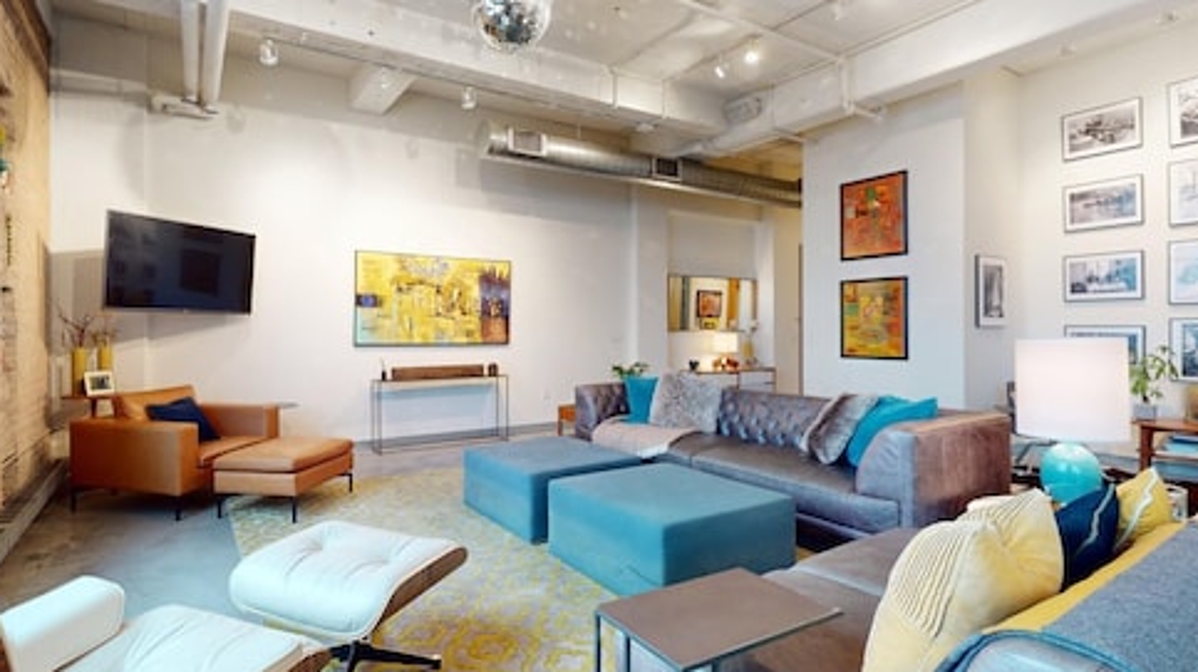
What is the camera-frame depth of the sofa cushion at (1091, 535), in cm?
136.6
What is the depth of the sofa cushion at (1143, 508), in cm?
146.3
